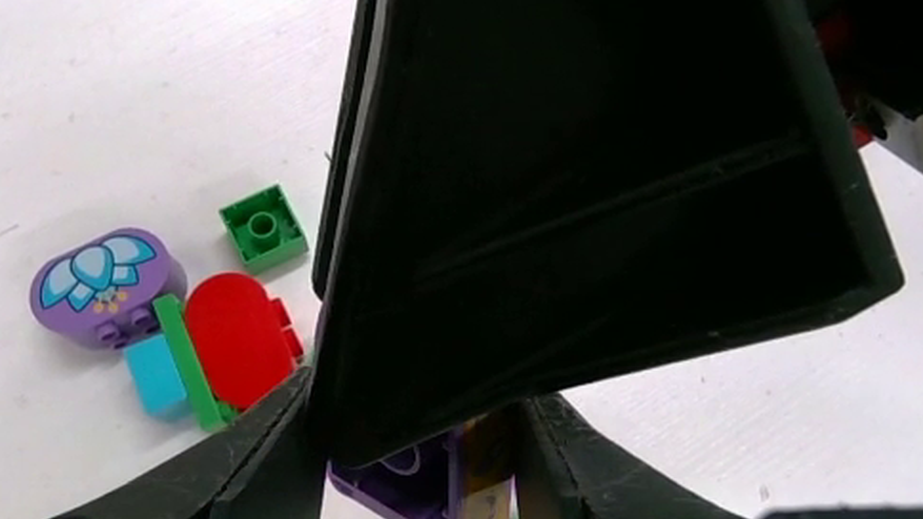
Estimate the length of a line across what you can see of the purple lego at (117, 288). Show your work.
True size: about 6.2 cm
Edge pixels: (45, 325), (175, 260)
Size in the image = sqrt((175 - 45)^2 + (325 - 260)^2) = 145 px
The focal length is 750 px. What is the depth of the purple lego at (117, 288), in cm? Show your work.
Distance from the camera = focal length * true size / size in the image = 750 * 6.2 / 145 = 32.1 cm
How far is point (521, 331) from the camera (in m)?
0.098
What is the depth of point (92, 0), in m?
0.410
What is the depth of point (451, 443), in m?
0.133
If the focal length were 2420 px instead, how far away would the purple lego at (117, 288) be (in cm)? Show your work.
Distance from the camera = focal length * true size / size in the image = 2420 * 6.2 / 145 = 103.5 cm
